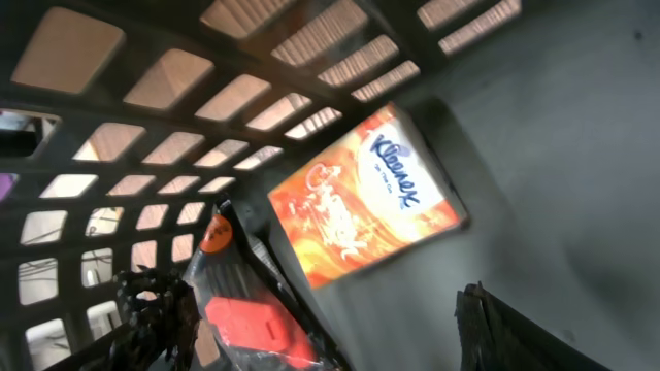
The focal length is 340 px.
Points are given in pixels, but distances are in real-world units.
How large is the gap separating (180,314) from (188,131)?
61mm

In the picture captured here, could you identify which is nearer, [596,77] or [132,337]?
[132,337]

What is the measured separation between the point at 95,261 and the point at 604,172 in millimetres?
222

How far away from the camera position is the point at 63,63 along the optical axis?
0.229ft

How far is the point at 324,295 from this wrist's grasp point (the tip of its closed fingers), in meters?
0.090

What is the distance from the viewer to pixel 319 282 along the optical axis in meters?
0.148

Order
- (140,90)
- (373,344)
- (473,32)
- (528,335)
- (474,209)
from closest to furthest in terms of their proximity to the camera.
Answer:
(528,335), (140,90), (473,32), (474,209), (373,344)

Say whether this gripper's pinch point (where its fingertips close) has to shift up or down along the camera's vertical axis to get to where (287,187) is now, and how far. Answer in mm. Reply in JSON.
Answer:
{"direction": "up", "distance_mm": 33}

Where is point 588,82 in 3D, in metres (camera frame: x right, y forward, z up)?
(0.092, 0.119, 0.037)

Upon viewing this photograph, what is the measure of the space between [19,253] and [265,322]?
0.111 m

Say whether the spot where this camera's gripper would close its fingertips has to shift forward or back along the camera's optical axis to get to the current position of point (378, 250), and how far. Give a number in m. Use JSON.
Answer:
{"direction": "forward", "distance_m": 0.036}

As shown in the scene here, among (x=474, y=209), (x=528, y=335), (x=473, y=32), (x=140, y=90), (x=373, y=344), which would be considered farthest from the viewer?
(x=373, y=344)

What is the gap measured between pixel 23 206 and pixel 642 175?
0.221m

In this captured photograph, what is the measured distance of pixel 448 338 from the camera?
151 mm

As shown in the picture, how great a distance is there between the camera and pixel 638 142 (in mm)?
113

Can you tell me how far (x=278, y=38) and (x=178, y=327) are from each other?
0.078 metres

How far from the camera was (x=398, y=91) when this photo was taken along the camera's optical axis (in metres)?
0.140

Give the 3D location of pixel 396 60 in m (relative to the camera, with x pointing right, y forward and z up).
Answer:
(0.022, 0.115, 0.043)

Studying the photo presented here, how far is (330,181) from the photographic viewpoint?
0.455 feet

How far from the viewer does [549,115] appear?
12.5 centimetres

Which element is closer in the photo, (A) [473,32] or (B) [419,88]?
(A) [473,32]

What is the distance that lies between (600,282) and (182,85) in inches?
6.14

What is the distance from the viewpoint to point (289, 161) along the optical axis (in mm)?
174

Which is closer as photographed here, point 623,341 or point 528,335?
point 528,335

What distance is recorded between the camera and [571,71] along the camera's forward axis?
120 mm

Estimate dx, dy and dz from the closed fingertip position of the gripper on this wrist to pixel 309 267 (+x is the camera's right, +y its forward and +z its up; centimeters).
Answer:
(-0.8, 5.3, -0.2)

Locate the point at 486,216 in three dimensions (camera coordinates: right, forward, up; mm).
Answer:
(64, 139, -13)
